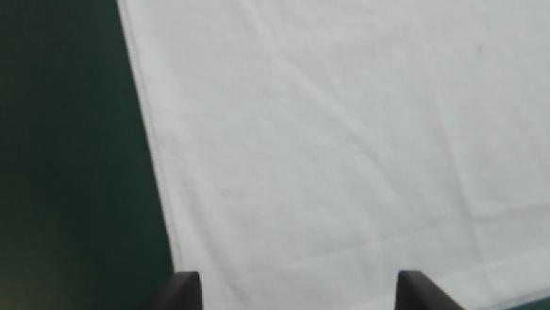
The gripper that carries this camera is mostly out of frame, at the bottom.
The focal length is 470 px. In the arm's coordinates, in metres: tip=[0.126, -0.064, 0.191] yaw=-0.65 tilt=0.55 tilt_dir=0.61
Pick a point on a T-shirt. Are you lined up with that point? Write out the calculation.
T-shirt: pixel (358, 147)
Spot straight below the gripper: (259, 280)
Gap right in the image ≈ 0.057 m
Gap up in the image ≈ 0.069 m
Image right, in the arm's axes = (cos(yaw), sin(yaw)) = (cos(-0.65), sin(-0.65)) = (0.796, -0.605)
Image up, in the arm's axes = (-sin(yaw), cos(yaw)) = (0.605, 0.796)
Move = gap right × image right + gap up × image up = 0.057 × (0.796, -0.605) + 0.069 × (0.605, 0.796) = (0.087, 0.020) m
Target = tip + move = (0.126, -0.064) + (0.087, 0.020) = (0.213, -0.044) m
Distance to move = √(0.087² + 0.020²) = 0.089 m
Lined up (within 0.02 m)? 0.089 ≥ 0.02, so no
